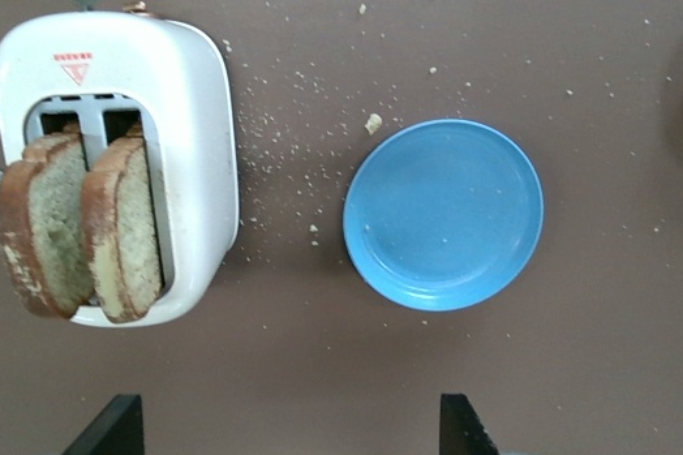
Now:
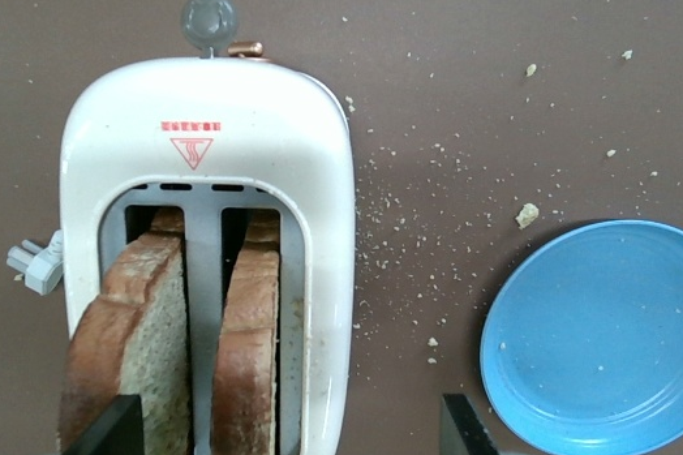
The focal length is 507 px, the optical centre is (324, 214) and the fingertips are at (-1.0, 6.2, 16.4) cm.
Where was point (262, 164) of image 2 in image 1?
[123, 79]
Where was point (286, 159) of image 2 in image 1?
[137, 74]
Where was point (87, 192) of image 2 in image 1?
[13, 106]
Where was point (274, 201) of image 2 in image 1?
[135, 103]
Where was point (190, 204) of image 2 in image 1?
[82, 109]
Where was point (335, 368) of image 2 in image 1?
[193, 216]
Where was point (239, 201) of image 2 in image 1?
[113, 105]
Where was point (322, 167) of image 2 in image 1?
[162, 78]
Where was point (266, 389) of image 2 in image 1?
[111, 197]
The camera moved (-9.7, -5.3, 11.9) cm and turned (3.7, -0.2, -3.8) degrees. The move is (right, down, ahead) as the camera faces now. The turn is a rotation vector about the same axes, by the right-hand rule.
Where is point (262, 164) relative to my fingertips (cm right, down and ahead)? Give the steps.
In image 1: (123, 79)
Lens distortion: small
With the camera's turn undone = (123, 79) rotated by (-3.7, 0.2, 3.8) degrees = (136, 101)
Parallax in x = 136 - 262 = -126 px
Pixels from centre = 136 - 324 = -188 px
Depth = (focal length * move right - pixels from centre * move ahead) / parallax = (507 * (-9.7) - (-188) * 11.9) / (-126) = (-4917.9 - (-2237.2)) / (-126) = -2680.7 / (-126) = 21.3 cm
Right of the camera = (x - centre x) * depth / focal length = (262 - 324) * 21.3 / 507 = -2.6 cm
Down from the camera = (y - centre y) * depth / focal length = (164 - 214) * 21.3 / 507 = -2.1 cm
Offset = (right, down, depth) - fingertips = (-2.6, -2.1, 21.3) - (-1.0, 6.2, 16.4) = (-1.6, -8.3, 4.9) cm
If I closed now, would that point be between the fingertips? no
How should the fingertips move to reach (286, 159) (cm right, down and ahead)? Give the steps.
In image 1: (137, 74)
Lens distortion: small
With the camera's turn undone = (137, 74) rotated by (-3.7, 0.2, 3.8) degrees = (150, 97)
Parallax in x = 150 - 286 = -136 px
Pixels from centre = 150 - 324 = -174 px
Depth = (focal length * move right - pixels from centre * move ahead) / parallax = (507 * (-9.7) - (-174) * 11.9) / (-136) = (-4917.9 - (-2070.6)) / (-136) = -2847.3 / (-136) = 20.9 cm
Right of the camera = (x - centre x) * depth / focal length = (286 - 324) * 20.9 / 507 = -1.6 cm
Down from the camera = (y - centre y) * depth / focal length = (159 - 214) * 20.9 / 507 = -2.3 cm
Offset = (right, down, depth) - fingertips = (-1.6, -2.3, 20.9) - (-1.0, 6.2, 16.4) = (-0.6, -8.5, 4.5) cm
If I closed now, would that point be between the fingertips? no
